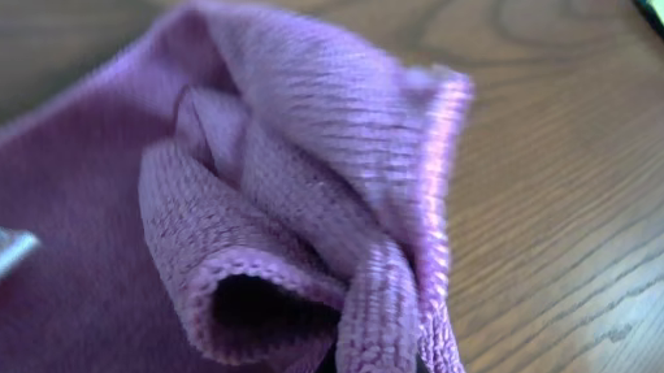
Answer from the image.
[INFO] measured depth of the surface at [458, 256] (cm): 23.9
[INFO] true distance the surface at [541, 37] to the surface at [458, 256] (cm): 21.7
[INFO] farther of the surface at [103, 59] and the surface at [478, 204]: surface at [478, 204]
